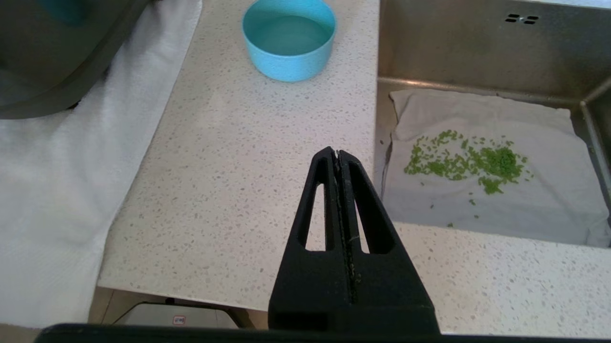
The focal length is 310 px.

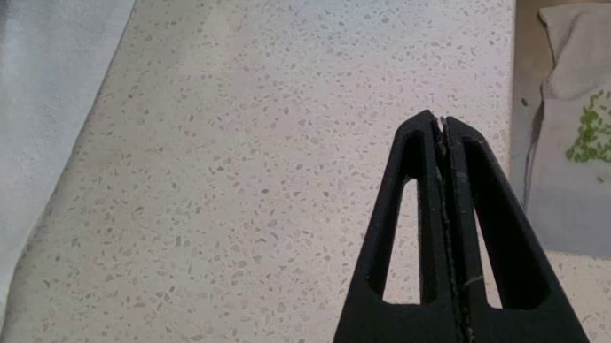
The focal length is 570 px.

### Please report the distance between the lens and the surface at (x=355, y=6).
0.372 m

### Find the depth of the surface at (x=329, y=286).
0.303 m

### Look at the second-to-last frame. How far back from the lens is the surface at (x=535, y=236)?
0.521 m

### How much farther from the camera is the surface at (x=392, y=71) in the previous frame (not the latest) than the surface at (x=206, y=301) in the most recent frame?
0.328 m

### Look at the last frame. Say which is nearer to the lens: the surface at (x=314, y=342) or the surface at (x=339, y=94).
the surface at (x=314, y=342)

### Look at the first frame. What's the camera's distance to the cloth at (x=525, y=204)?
0.542 m

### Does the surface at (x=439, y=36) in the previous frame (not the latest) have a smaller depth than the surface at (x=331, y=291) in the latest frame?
no

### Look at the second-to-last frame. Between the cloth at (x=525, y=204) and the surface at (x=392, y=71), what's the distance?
0.355 m

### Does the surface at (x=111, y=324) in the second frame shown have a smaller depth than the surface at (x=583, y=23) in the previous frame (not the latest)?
yes

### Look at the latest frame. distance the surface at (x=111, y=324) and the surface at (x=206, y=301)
0.049 m

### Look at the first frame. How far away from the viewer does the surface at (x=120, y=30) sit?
0.334 m

